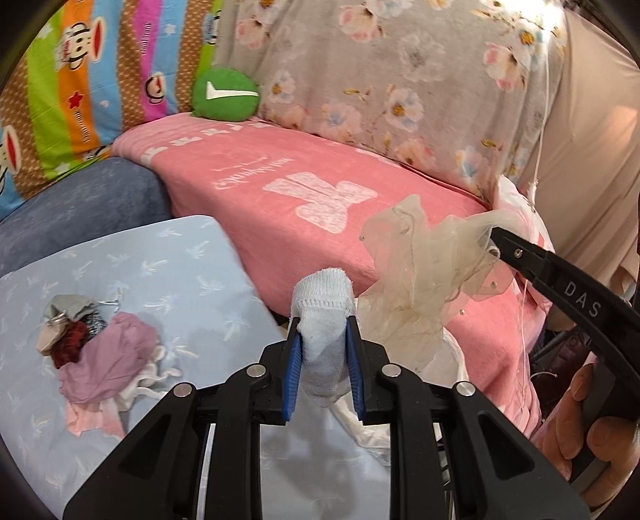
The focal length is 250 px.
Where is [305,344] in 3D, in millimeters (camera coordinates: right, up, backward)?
(-9, -38, -108)

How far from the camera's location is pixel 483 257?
0.450 ft

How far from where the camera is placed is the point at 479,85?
1.920 ft

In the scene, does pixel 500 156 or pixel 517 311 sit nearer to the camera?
pixel 517 311

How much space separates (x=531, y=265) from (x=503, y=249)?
24 mm

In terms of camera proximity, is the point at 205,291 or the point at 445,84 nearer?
the point at 205,291

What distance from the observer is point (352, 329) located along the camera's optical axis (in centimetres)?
10.5

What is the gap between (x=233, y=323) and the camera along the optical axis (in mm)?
326

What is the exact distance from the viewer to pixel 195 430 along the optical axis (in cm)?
5.5

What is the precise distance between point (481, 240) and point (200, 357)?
0.327 m

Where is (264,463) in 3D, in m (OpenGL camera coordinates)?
(-0.067, -0.221, -0.196)

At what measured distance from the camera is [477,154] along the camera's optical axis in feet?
2.473

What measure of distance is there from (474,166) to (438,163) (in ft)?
0.503

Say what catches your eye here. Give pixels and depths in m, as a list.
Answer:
- blue sheet (168, 256): 0.380 m
- white sock (322, 316): 0.112 m

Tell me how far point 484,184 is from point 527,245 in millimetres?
928

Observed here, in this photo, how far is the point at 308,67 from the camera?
2.679 feet

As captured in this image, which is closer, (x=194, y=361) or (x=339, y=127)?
(x=194, y=361)

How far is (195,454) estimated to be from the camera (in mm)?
47
